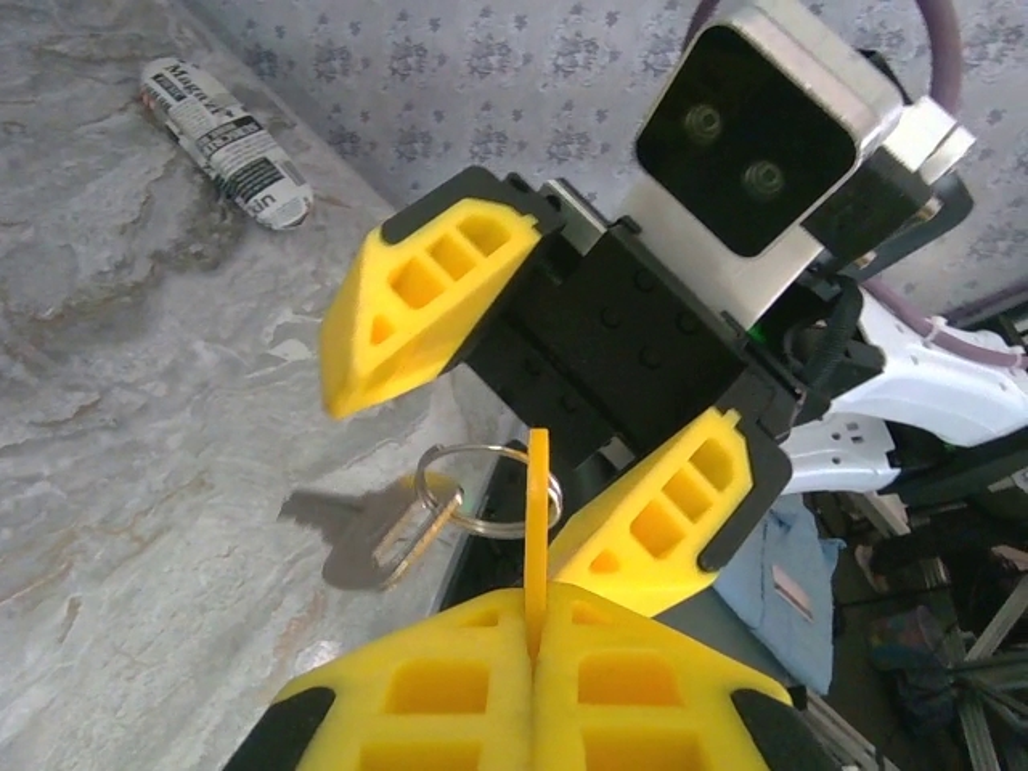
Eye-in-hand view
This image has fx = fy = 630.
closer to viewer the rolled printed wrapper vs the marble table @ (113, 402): the marble table
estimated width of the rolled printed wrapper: 6.4 centimeters
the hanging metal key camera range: 48.5 centimeters
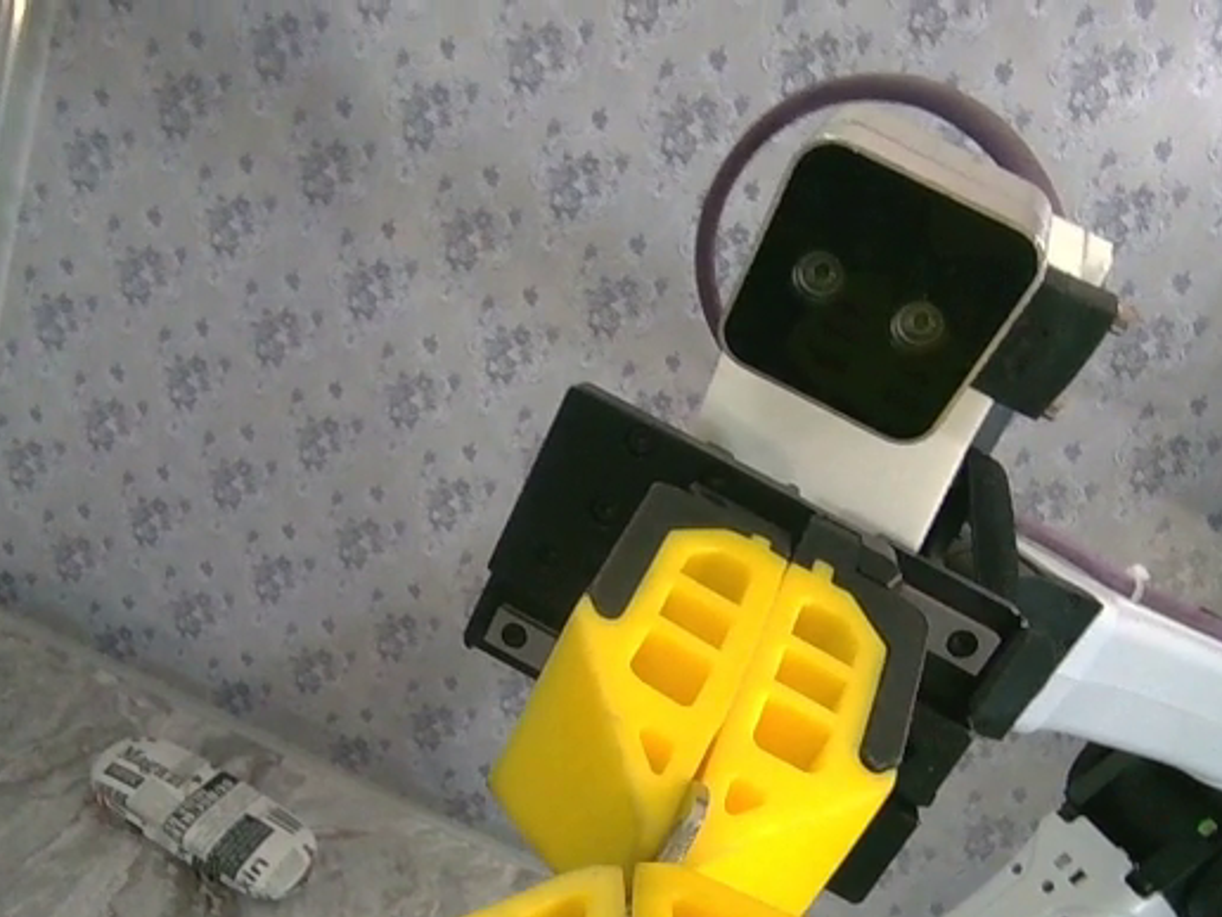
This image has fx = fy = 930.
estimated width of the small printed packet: 6.3 centimeters
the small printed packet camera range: 61.2 centimeters
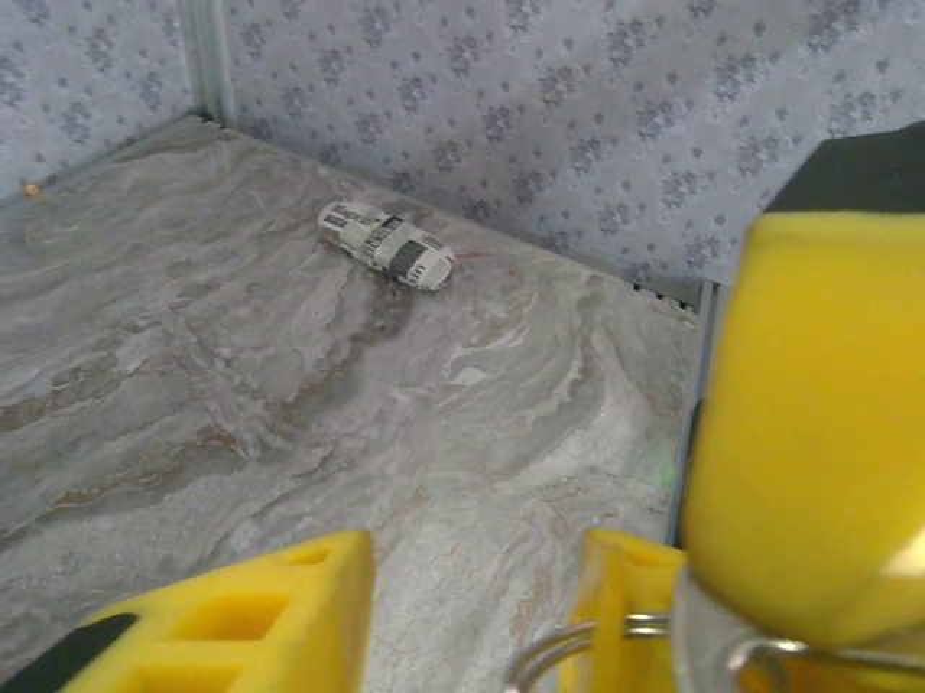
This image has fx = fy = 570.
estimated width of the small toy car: 7.2 centimeters
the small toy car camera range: 59.4 centimeters
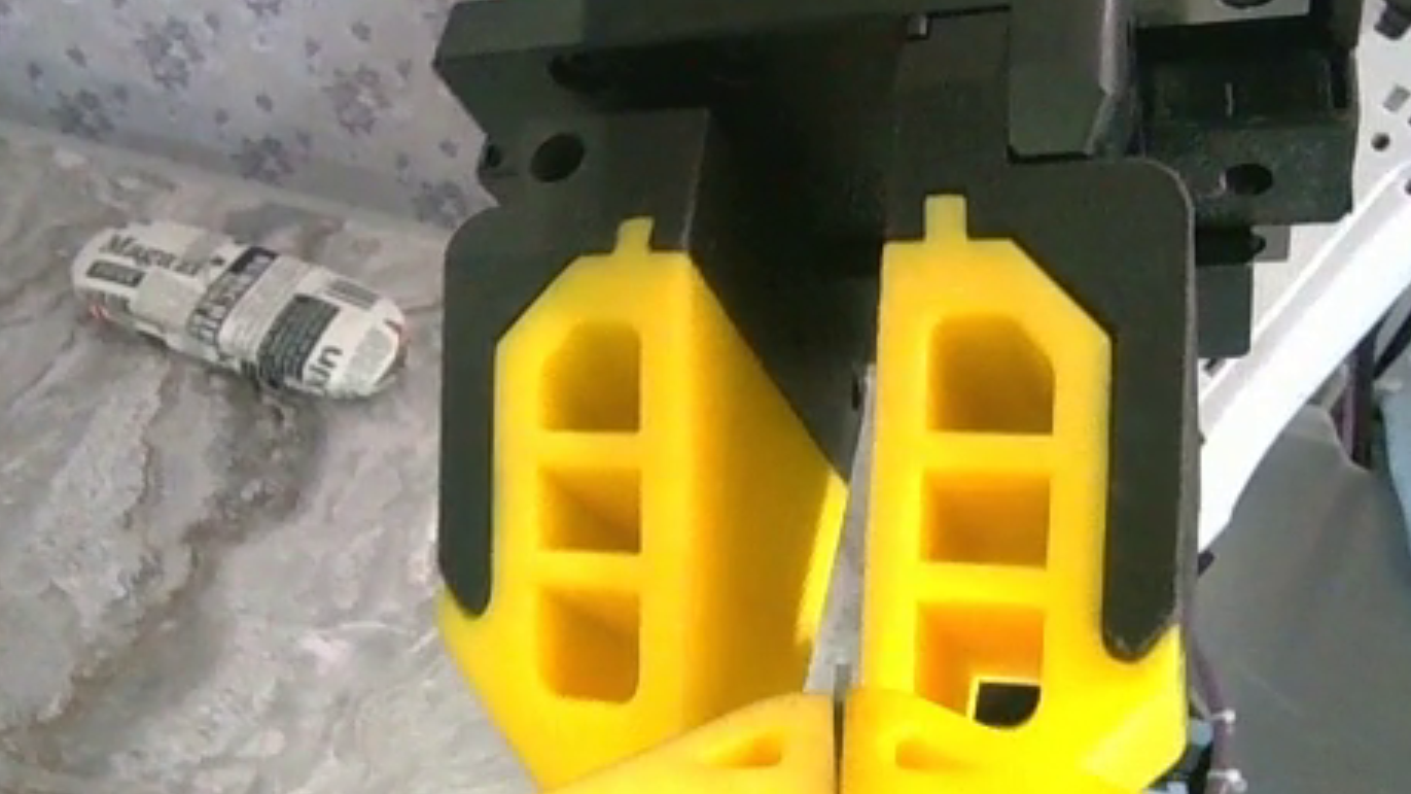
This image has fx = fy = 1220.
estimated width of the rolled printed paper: 6.3 centimeters
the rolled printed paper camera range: 57.6 centimeters
